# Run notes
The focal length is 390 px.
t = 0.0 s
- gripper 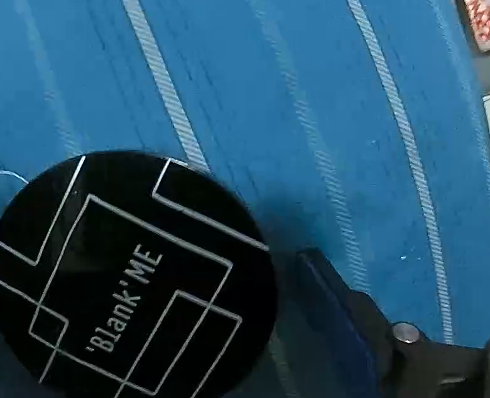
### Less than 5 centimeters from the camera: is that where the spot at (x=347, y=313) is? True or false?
false

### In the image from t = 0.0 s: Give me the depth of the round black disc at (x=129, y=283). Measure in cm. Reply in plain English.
Looks like 8.5 centimeters.

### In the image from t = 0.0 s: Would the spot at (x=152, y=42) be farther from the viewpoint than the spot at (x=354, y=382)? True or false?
true

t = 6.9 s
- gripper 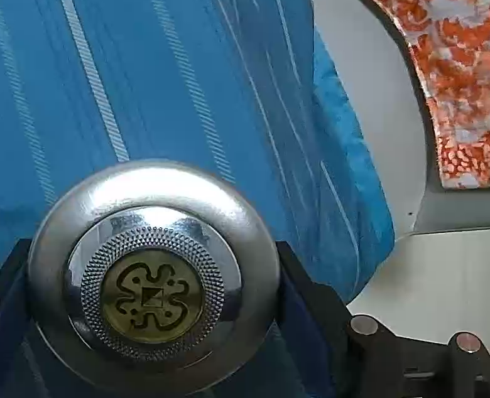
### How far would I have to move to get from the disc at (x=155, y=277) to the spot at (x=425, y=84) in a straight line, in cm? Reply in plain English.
About 49.5 centimeters, straight-line.

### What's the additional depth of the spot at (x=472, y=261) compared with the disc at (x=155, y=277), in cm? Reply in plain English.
The gap is 96.9 centimeters.

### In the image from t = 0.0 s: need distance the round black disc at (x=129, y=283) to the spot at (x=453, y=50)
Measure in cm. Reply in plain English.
I get 13.3 centimeters.

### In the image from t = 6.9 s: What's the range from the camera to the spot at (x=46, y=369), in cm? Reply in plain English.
Its depth is about 13.7 centimeters.

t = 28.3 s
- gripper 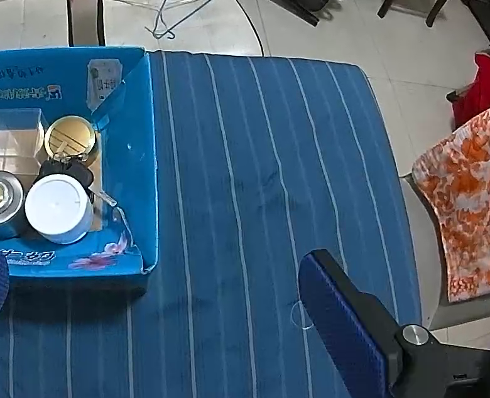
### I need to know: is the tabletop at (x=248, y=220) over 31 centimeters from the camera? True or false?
true

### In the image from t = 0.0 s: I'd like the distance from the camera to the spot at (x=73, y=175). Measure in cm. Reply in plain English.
Approximately 8.1 centimeters.

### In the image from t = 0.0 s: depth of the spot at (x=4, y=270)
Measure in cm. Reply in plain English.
Maybe 8.1 centimeters.

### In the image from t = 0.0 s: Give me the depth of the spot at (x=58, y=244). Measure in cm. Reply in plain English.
Depth: 8.2 centimeters.

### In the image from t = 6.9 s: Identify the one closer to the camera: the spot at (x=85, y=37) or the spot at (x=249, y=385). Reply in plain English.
That would be the spot at (x=85, y=37).

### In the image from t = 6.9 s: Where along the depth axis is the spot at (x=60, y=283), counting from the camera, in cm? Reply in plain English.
Close to 8.9 centimeters.

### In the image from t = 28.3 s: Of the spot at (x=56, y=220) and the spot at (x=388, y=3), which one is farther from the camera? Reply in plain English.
It would be the spot at (x=388, y=3).

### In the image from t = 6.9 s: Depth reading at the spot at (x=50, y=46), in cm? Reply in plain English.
Its depth is about 13.1 centimeters.

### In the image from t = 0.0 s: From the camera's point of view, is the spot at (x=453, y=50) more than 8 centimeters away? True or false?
true

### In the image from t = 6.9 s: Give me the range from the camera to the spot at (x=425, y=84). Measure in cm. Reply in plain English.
Roughly 47.2 centimeters.

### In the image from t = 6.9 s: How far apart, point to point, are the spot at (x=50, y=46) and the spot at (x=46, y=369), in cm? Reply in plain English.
My estimate is 13.7 centimeters.

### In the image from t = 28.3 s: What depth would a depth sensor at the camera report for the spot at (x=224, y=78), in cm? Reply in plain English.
Roughly 54.2 centimeters.

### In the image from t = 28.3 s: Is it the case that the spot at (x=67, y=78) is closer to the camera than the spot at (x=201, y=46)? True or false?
true

